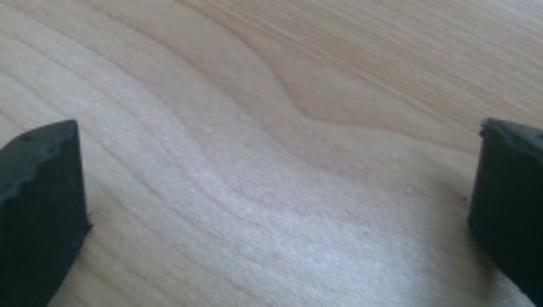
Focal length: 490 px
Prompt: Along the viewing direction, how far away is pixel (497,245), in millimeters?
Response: 93 mm

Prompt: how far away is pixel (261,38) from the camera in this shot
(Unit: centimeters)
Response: 12.3 cm

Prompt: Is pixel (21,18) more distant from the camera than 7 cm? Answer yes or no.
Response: Yes

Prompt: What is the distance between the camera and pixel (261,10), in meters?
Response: 0.127 m

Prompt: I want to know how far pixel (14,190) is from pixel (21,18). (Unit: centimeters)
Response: 7.6 cm

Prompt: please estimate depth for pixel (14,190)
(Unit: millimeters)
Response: 64 mm

